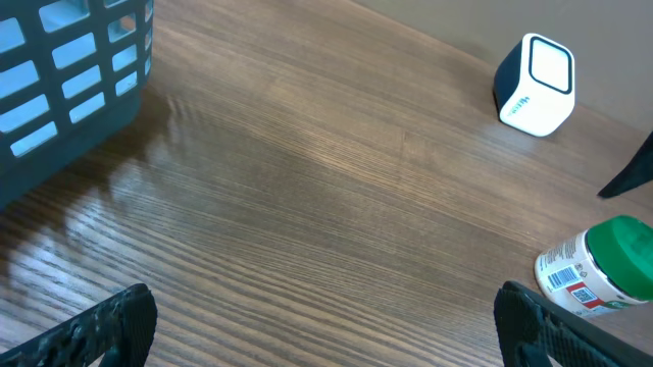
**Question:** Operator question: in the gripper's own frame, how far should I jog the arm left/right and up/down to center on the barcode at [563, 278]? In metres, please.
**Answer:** right by 0.212 m, down by 0.132 m

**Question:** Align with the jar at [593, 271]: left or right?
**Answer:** right

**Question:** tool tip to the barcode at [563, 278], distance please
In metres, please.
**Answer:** 0.294 m

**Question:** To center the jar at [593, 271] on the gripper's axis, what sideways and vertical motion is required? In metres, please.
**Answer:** right by 0.219 m, down by 0.110 m

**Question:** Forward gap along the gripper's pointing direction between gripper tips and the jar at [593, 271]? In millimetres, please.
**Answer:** 140 mm

